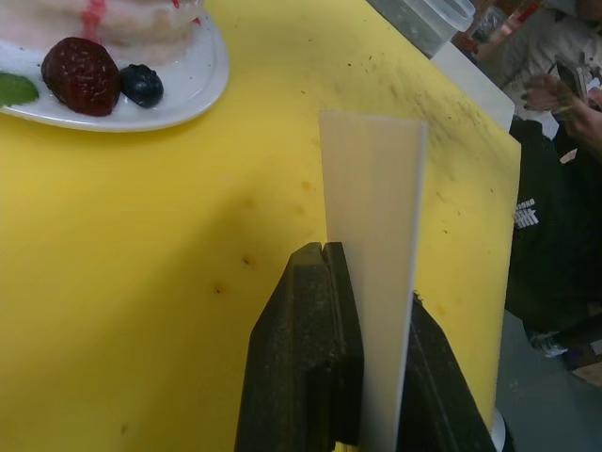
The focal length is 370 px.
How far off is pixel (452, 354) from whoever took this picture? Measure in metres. 0.064 m
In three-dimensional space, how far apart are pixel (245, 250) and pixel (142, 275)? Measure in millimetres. 34 mm
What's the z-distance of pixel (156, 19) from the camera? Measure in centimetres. 11.9 cm
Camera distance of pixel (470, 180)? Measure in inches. 10.4 in
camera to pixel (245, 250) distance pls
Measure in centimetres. 12.4 cm
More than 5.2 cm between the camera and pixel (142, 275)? yes
